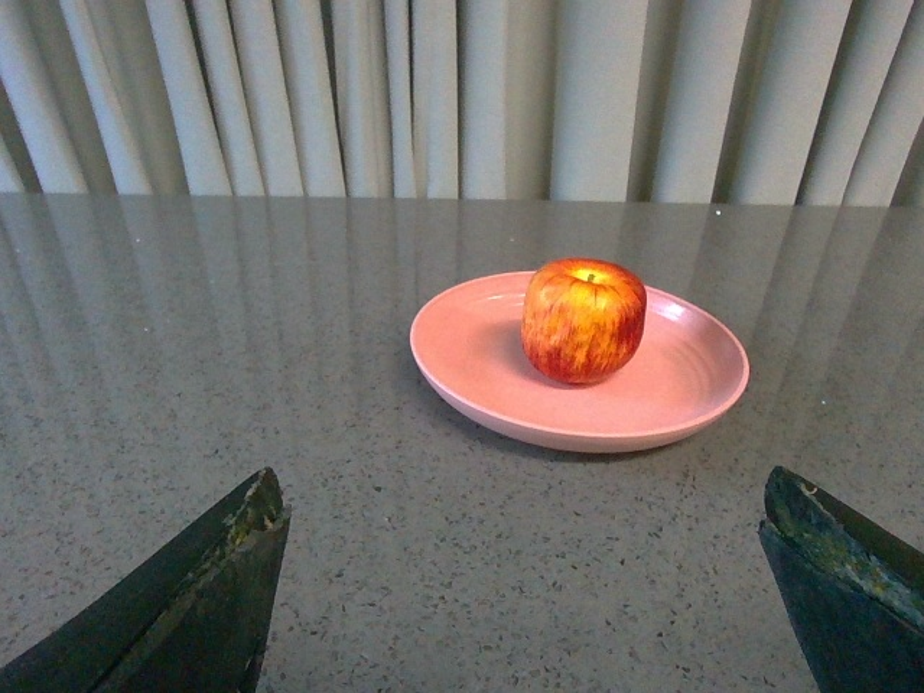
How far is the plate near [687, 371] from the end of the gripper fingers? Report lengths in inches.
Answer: approximately 10.7in
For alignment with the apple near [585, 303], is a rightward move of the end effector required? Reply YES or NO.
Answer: YES
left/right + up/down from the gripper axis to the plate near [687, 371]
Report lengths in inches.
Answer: 5.0in right and 4.4in down
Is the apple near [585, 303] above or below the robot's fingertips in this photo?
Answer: above
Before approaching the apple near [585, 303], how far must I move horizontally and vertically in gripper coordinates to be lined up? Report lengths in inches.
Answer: 2.2in right and 2.2in down
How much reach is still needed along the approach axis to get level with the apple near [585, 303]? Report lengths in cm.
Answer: approximately 19.3cm
